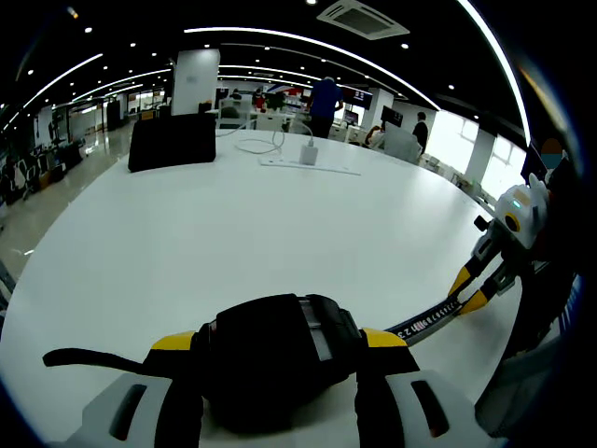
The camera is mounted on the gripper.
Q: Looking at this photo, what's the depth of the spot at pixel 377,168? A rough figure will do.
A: 708 mm.
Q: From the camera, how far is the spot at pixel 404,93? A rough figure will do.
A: 4110 mm.
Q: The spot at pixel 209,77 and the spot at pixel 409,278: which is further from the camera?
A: The spot at pixel 209,77.
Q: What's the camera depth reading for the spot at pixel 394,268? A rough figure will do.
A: 236 mm.
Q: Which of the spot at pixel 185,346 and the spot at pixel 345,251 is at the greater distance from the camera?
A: The spot at pixel 345,251.
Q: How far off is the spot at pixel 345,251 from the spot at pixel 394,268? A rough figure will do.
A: 72 mm.
